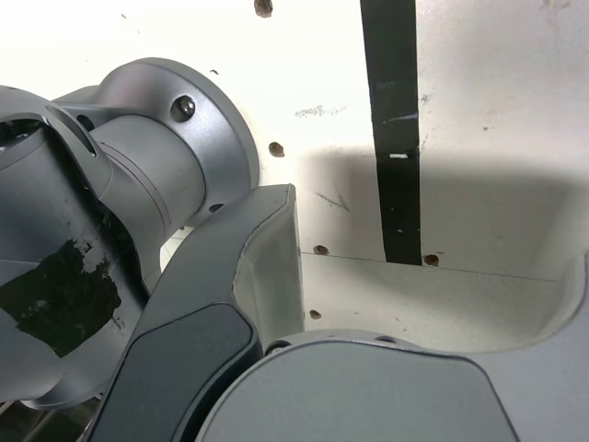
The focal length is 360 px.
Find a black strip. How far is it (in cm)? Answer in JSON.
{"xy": [387, 18], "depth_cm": 13.5}
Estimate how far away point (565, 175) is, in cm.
14.5
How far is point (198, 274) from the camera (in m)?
0.082
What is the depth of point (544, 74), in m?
0.127
